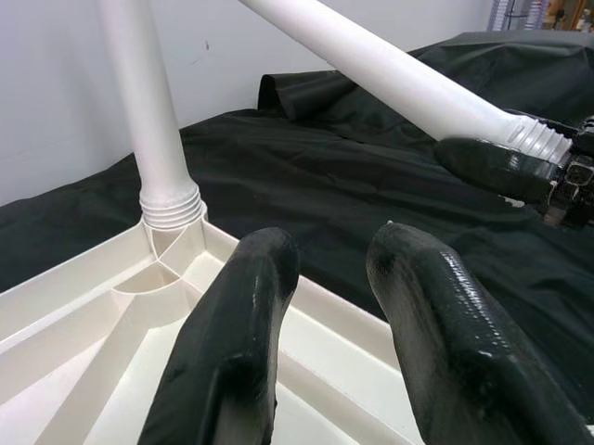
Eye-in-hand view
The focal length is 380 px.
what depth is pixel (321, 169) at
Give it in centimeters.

41.5 centimetres.

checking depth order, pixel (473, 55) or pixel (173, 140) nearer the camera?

Pixel (173, 140).

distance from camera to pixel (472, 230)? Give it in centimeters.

32.6 centimetres.

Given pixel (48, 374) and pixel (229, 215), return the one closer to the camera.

Pixel (48, 374).

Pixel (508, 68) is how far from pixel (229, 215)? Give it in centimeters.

44.5 centimetres.

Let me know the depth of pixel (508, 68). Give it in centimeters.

52.1 centimetres.

